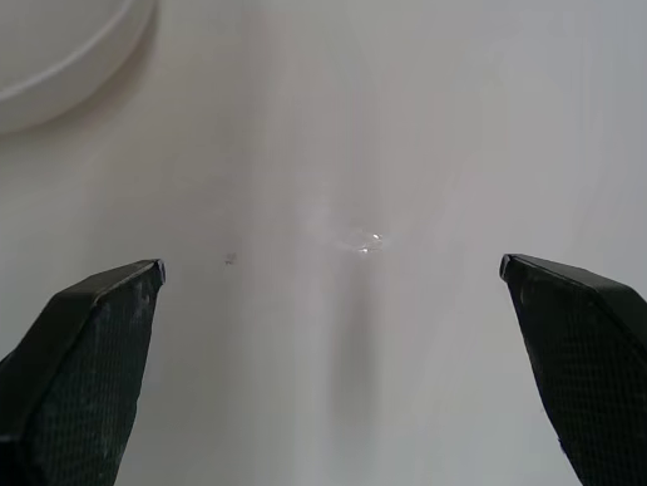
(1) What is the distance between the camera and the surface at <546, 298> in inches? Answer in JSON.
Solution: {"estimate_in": 3.4}
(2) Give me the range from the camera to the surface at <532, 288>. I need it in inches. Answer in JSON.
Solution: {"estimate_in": 3.6}
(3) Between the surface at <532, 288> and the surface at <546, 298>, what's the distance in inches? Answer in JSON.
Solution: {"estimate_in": 0.2}
